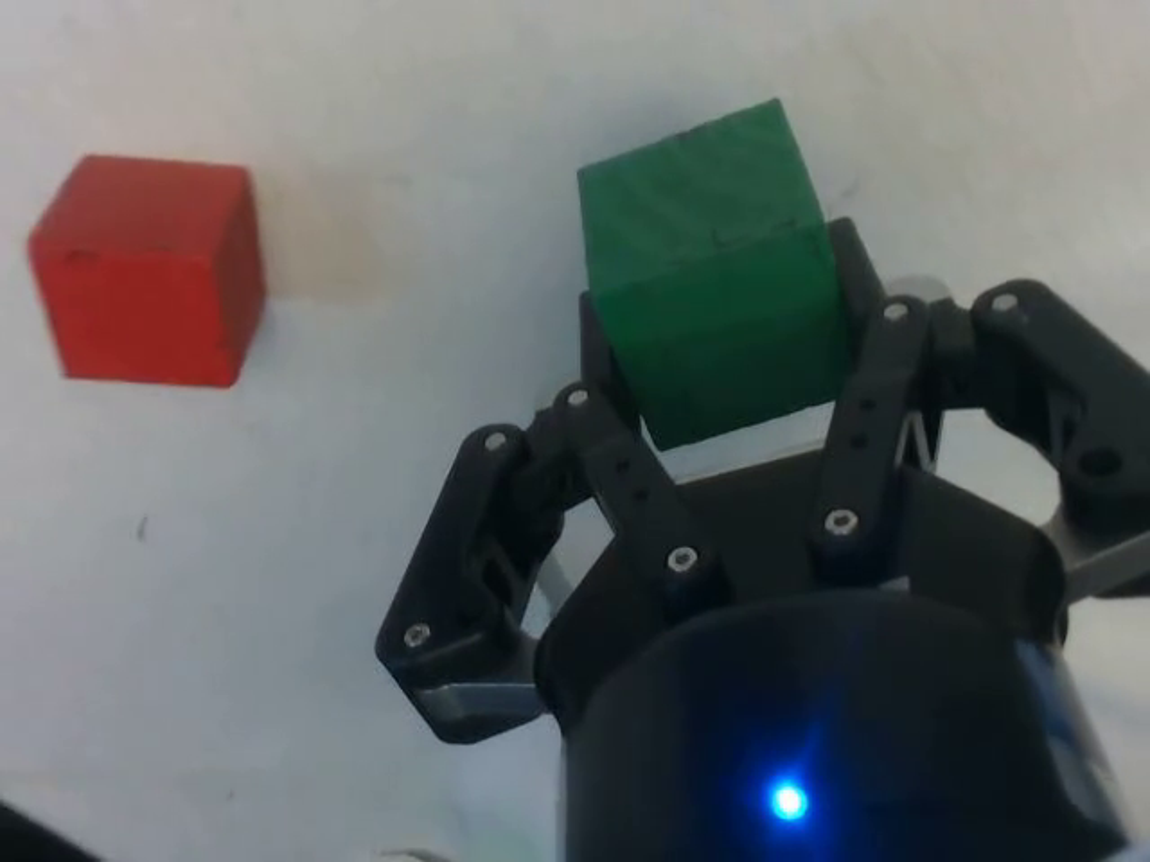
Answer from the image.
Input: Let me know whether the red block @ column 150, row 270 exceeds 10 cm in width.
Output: no
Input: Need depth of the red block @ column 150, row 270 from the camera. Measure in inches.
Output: I'd estimate 11.7 in.
